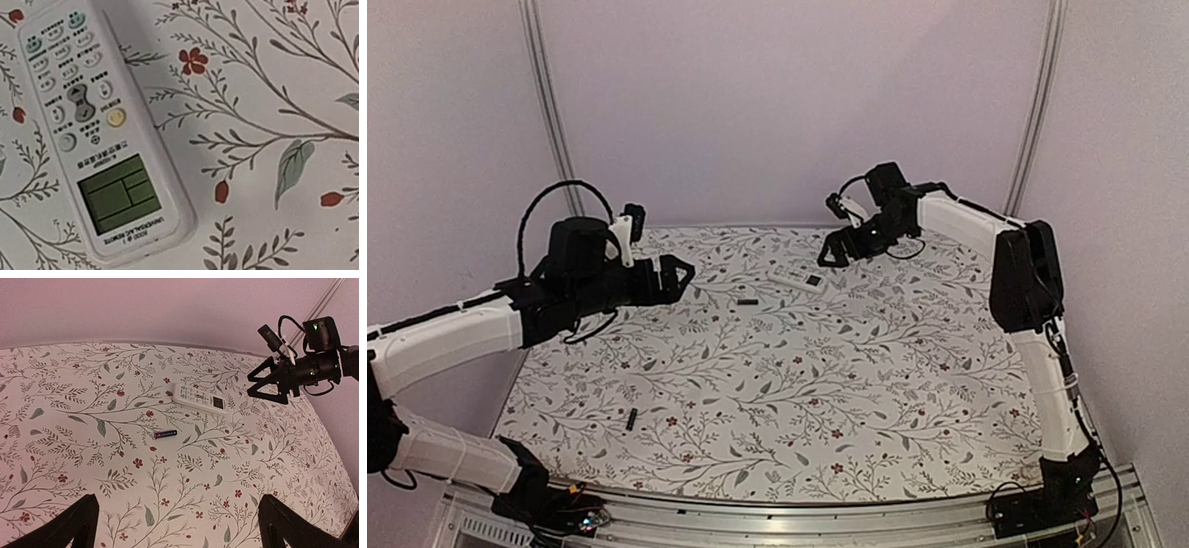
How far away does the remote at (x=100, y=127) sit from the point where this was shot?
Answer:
Around 174mm.
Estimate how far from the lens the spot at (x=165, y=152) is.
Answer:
Around 189mm.
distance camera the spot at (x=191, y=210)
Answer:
Around 183mm.
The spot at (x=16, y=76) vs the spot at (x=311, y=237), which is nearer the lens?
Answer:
The spot at (x=311, y=237).
